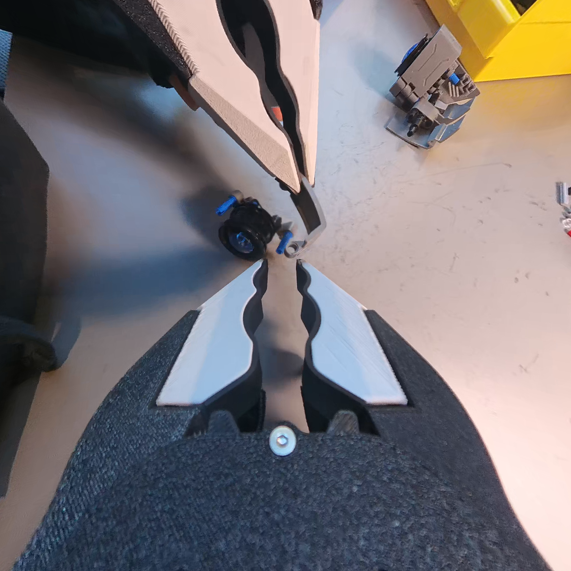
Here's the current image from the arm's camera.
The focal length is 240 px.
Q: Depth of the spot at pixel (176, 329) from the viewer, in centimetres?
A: 8.5 centimetres.
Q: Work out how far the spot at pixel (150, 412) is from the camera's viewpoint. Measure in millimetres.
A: 60 millimetres.
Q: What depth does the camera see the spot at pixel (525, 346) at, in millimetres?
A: 177 millimetres.
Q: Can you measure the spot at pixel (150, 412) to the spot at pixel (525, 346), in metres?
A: 0.242 metres.
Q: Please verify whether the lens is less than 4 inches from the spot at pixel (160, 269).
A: No.
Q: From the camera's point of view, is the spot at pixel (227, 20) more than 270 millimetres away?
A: No.
